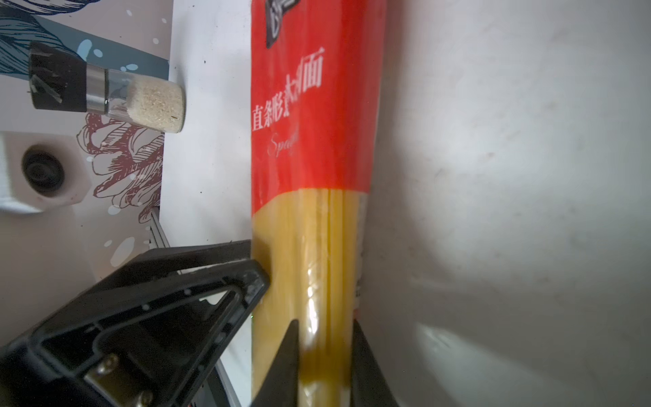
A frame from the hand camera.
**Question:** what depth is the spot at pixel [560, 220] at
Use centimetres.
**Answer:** 5.9

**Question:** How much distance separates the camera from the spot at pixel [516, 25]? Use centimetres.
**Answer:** 6.3

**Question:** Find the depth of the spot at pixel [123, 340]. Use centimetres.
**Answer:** 9.5

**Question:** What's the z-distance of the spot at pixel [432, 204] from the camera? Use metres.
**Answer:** 0.081

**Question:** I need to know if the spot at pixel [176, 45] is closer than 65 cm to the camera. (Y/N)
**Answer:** Y

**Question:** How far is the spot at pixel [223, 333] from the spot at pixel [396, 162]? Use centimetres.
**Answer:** 10.6

